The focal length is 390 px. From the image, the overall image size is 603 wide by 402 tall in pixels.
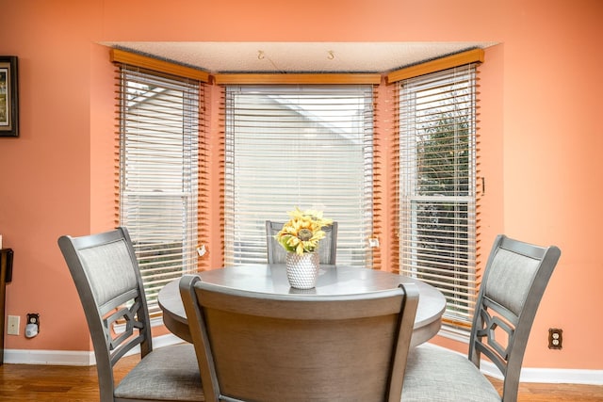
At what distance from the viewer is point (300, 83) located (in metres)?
3.13

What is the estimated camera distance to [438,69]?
9.21ft

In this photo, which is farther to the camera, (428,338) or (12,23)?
(12,23)

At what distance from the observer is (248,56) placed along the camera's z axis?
9.30ft

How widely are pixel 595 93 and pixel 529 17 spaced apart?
65 cm

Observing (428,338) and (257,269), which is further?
(257,269)

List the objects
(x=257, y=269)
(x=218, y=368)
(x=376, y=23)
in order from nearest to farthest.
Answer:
(x=218, y=368) → (x=257, y=269) → (x=376, y=23)

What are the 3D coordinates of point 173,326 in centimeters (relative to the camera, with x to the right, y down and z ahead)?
(-45, 44, 137)

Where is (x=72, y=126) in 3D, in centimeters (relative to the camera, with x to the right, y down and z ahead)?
(-156, -51, 263)

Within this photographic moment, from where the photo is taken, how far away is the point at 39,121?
265cm

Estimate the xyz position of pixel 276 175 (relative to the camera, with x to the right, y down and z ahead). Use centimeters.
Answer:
(-21, -21, 319)

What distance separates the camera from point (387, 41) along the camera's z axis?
260 centimetres

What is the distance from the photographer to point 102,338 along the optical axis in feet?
4.40

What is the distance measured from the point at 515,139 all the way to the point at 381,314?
7.22 feet

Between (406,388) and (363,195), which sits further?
(363,195)

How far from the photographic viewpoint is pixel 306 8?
8.56ft

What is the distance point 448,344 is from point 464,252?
0.69m

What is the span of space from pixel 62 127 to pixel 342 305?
2630 mm

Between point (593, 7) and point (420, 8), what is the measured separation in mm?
1070

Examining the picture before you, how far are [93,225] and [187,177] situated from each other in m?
0.76

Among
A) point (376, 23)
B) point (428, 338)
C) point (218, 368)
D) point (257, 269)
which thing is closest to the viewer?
point (218, 368)

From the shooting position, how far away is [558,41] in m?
2.48

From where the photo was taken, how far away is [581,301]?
96.9 inches
